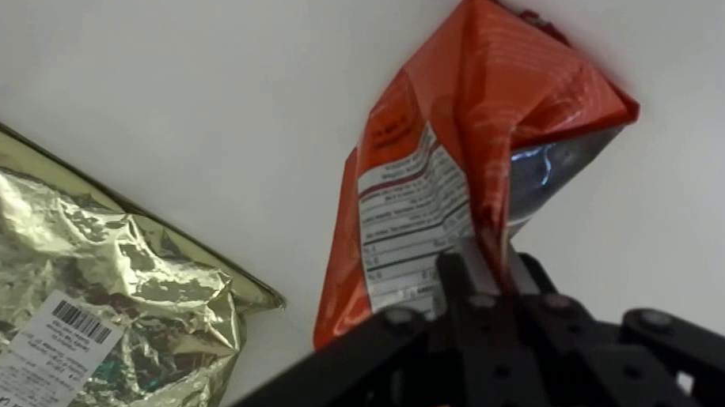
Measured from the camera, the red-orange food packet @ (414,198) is 18.6 cm away.
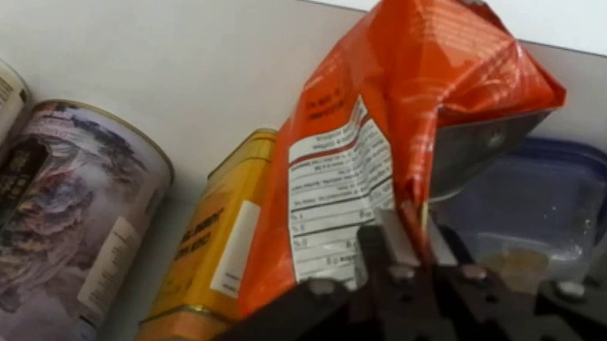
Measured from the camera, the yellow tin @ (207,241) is 26.6 cm away.
